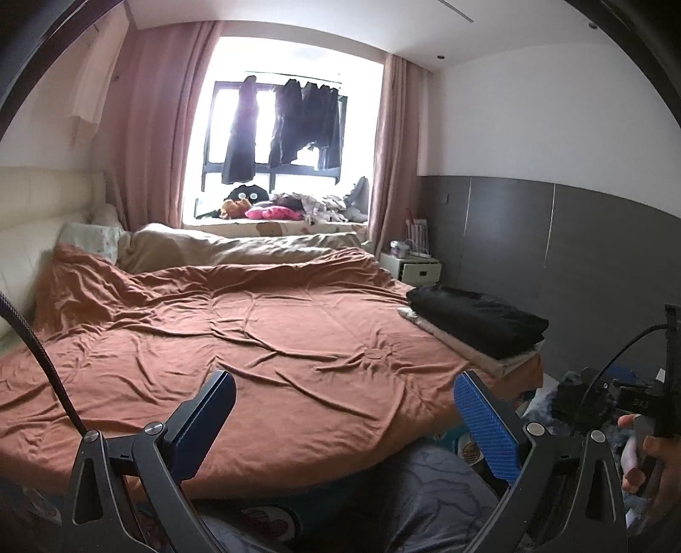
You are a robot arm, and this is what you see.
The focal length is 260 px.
Report the depth difference of the surface at 218,138 with respect to the surface at 539,360. No need to be exact. Reply in plain English. Depth difference is 139 centimeters.
I'm wondering how far the rust-brown bed cover at pixel 238,332 is from the surface at 156,354. No need to be exact. Reply in plain English. I'd say 25 centimeters.
What distance is there between the folded black garment at pixel 476,319 and the surface at 218,138? No need to be exact. Reply in plain English. Estimated: 263 centimeters.
Is the folded black garment at pixel 476,319 out past 40 centimeters from the camera? Reply YES or NO. YES.
